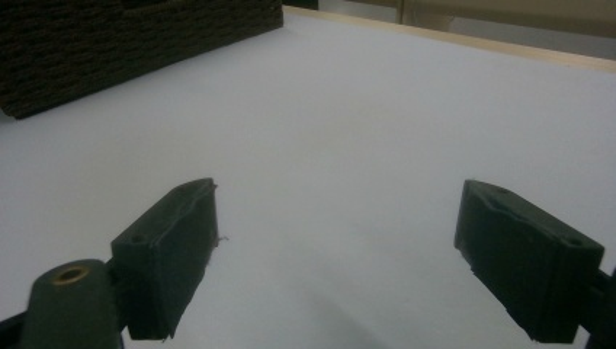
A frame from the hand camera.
Q: What distance is there between the point at (x=93, y=48) and the point at (x=236, y=226)?
a. 30.5 centimetres b. 58.9 centimetres
A: a
Q: What distance is there between the point at (x=146, y=287) and the point at (x=443, y=202)?
a. 81.9 centimetres b. 178.1 centimetres c. 17.3 centimetres d. 37.6 centimetres
A: c
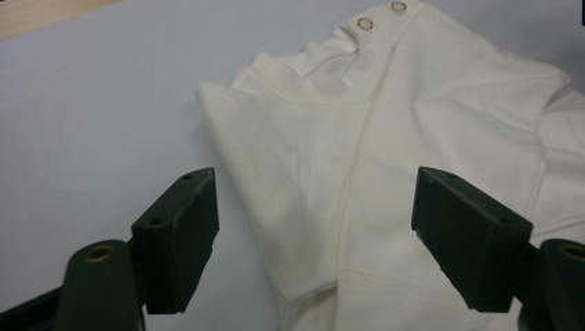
Q: What distance is there between the point at (x=349, y=57) and the point at (x=465, y=115)?
a. 20.6 centimetres b. 44.5 centimetres c. 9.5 centimetres d. 96.2 centimetres
A: c
Q: What distance is there between the point at (x=29, y=57) and the point at (x=80, y=156)?
a. 10.7 centimetres b. 5.5 centimetres c. 2.8 centimetres
A: a
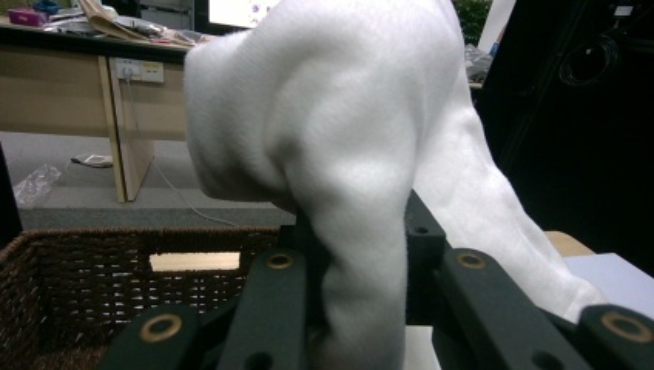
Q: What distance is there between the point at (x=101, y=117) and the point at (x=164, y=108)?
a. 14.4 centimetres b. 47.1 centimetres c. 85.2 centimetres d. 26.0 centimetres
A: d
Q: What distance is there between the point at (x=580, y=204) and the point at (x=573, y=208)?
a. 5.3 centimetres b. 3.3 centimetres c. 2.0 centimetres d. 1.2 centimetres
A: b
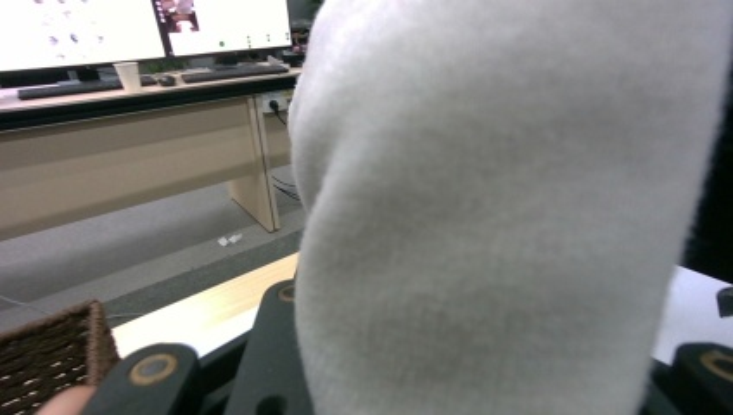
Q: What distance is there between the point at (x=263, y=192) and the point at (x=26, y=132)?
a. 88.7 centimetres b. 33.1 centimetres c. 54.2 centimetres d. 20.2 centimetres
A: a
Q: What distance is there between the point at (x=57, y=21) and the point at (x=343, y=256)?
a. 191.5 centimetres b. 39.9 centimetres c. 67.3 centimetres d. 113.5 centimetres
A: a
